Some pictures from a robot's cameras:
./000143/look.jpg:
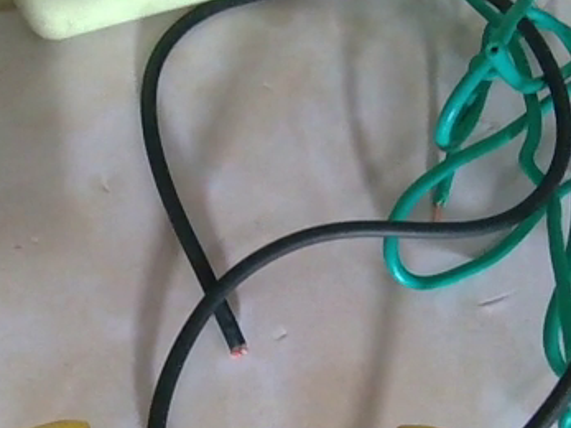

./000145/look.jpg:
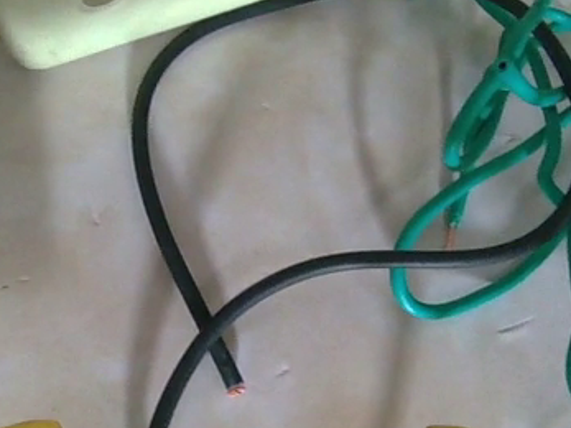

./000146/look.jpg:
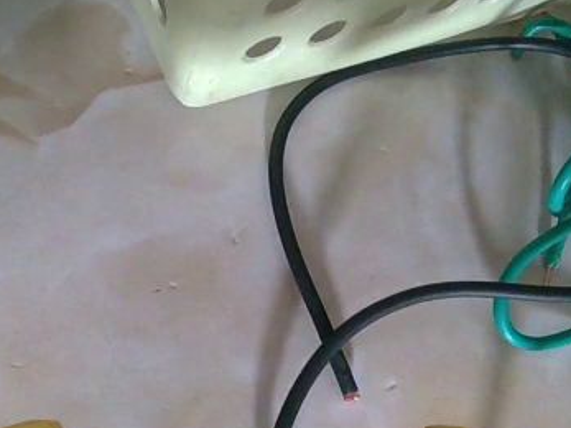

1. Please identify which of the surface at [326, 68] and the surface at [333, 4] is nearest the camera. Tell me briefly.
That would be the surface at [333, 4].
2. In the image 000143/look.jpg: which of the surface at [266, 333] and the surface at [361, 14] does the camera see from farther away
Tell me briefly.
Farther: the surface at [361, 14]
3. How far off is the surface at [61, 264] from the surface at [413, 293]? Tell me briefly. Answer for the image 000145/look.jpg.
Around 0.069 meters, point to point.
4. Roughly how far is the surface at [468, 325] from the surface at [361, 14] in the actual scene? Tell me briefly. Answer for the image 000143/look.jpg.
~0.077 meters
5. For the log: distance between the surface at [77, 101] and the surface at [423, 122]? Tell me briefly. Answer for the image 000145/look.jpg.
My estimate is 0.075 meters.
